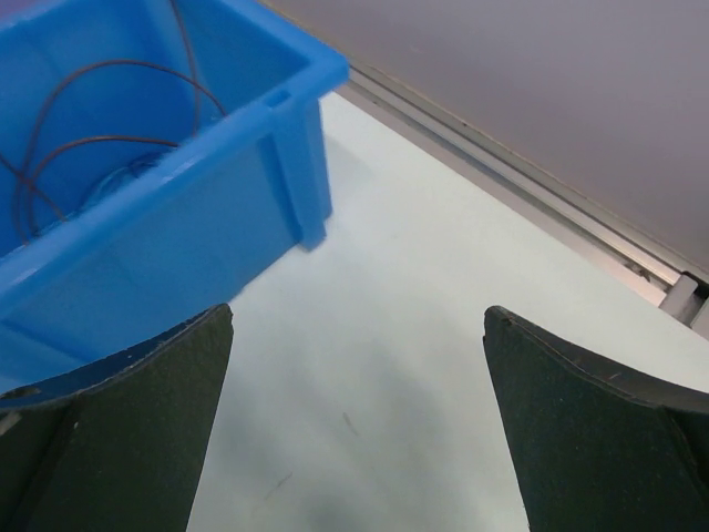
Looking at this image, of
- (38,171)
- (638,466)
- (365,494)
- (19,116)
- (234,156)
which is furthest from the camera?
(38,171)

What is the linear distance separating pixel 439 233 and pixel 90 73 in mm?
224

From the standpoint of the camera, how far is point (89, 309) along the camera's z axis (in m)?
0.18

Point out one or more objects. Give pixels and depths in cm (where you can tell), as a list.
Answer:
- thin dark red cable (122, 62)
- metal rail (576, 228): 27.9 cm

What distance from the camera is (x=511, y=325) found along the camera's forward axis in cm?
12.4

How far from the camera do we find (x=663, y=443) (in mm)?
62

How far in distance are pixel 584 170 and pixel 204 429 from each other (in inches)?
11.84

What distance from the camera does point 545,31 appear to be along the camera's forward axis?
0.27 m

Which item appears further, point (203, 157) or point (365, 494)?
point (365, 494)

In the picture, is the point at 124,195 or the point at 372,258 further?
the point at 372,258

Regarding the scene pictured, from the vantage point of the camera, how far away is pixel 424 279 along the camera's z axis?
10.07 inches

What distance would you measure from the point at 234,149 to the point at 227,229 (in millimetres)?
50

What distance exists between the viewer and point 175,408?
0.11m

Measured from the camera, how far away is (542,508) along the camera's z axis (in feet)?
0.34

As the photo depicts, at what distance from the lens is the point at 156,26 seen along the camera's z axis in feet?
0.83

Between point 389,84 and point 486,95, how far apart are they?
0.08 m

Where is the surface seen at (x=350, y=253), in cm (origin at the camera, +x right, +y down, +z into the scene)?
(-0.5, -1.0, 26.7)

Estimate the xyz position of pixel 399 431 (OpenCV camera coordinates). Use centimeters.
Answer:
(2.0, 8.1, 21.6)
